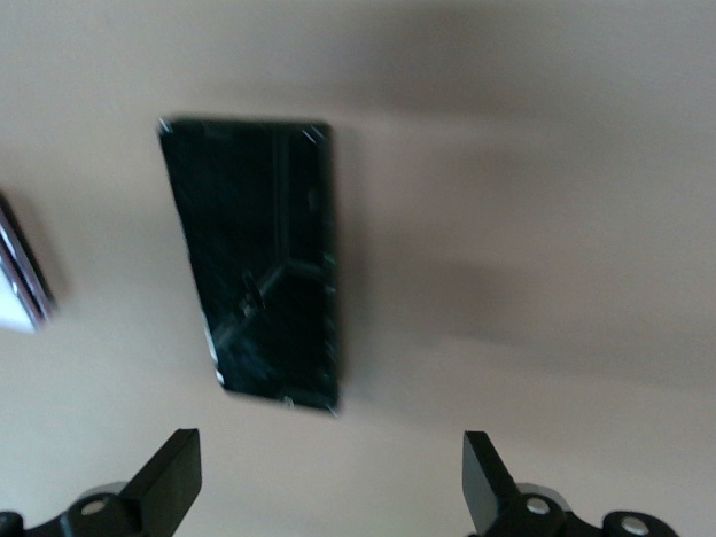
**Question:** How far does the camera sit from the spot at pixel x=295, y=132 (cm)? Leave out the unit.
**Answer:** 16.6

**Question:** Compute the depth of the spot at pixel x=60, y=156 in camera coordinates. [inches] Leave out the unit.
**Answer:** 8.1

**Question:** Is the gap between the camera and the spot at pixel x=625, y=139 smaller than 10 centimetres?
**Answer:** no

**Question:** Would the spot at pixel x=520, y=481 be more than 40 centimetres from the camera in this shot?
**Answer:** no

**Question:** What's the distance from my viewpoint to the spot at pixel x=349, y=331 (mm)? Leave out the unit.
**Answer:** 227

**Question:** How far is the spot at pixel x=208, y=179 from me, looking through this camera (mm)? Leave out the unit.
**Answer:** 185

